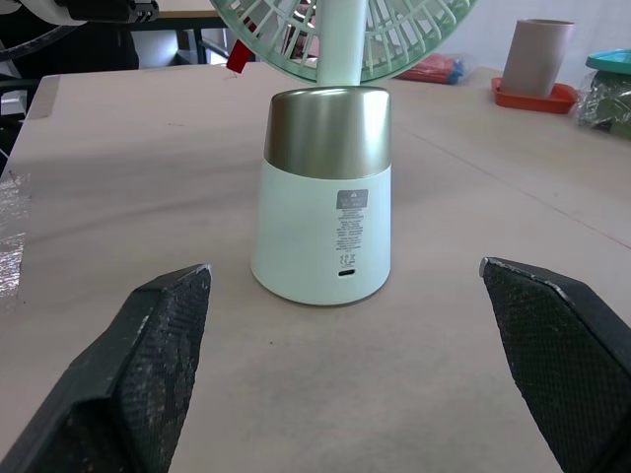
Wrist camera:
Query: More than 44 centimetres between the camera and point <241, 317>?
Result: no
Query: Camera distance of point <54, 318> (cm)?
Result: About 18.9 centimetres.
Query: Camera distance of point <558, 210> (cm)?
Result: I'd say 29.2 centimetres.
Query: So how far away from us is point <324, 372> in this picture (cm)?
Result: About 16.8 centimetres.
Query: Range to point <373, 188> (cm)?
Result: Maybe 18.4 centimetres.
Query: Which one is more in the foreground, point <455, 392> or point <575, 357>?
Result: Point <575, 357> is closer.
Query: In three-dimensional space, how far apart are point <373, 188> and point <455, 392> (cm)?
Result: They're about 9.7 centimetres apart.
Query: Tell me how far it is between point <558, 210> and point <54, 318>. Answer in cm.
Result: 33.6 centimetres or so.
